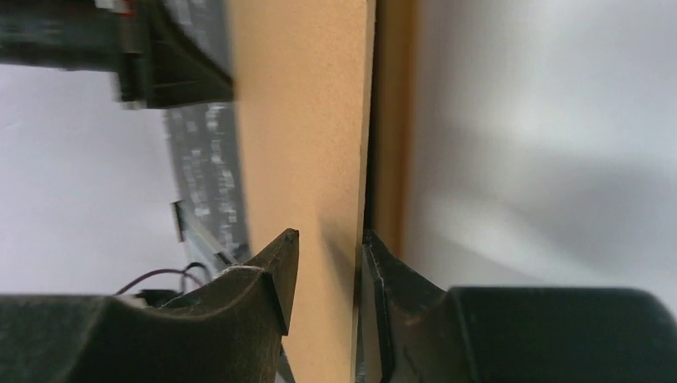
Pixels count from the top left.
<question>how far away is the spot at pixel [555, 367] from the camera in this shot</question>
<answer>2.9 cm</answer>
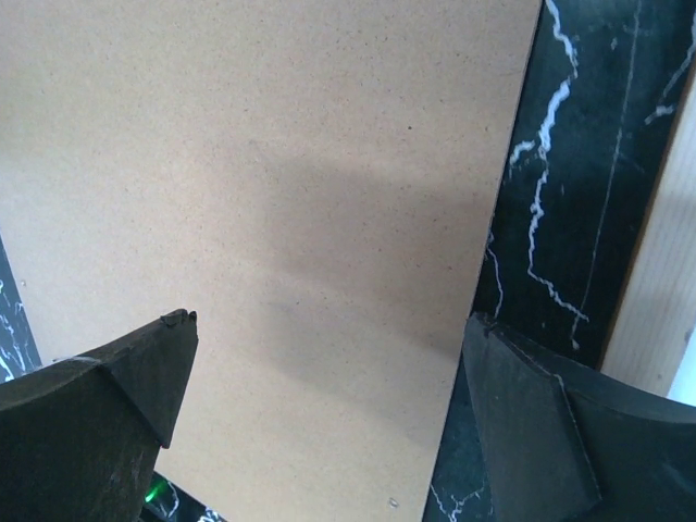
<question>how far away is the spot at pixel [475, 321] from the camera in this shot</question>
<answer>13.4 cm</answer>
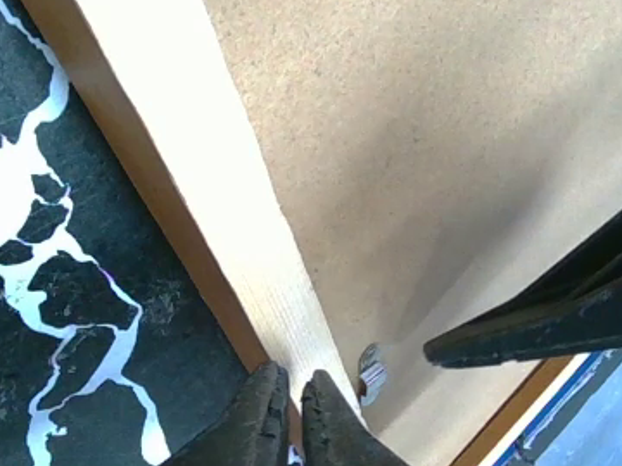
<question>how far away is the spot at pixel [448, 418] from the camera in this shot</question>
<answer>26.3 cm</answer>
